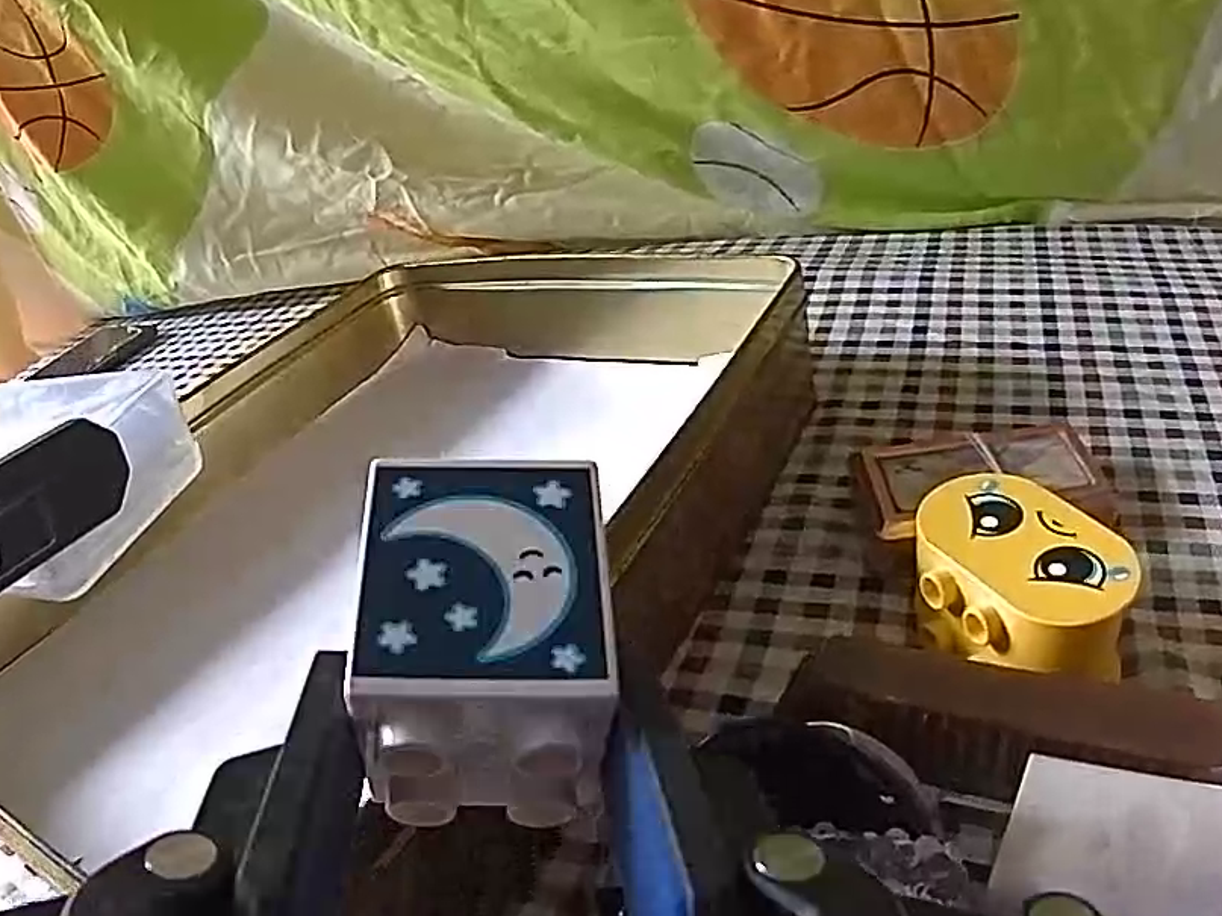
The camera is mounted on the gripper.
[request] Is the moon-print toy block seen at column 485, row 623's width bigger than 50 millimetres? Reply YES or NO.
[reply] NO
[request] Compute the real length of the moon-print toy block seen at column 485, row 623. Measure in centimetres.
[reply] Approximately 4.5 centimetres
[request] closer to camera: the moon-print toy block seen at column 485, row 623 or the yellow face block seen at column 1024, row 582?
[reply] The moon-print toy block
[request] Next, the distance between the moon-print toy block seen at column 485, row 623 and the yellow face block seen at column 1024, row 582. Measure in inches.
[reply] Approximately 5.3 inches
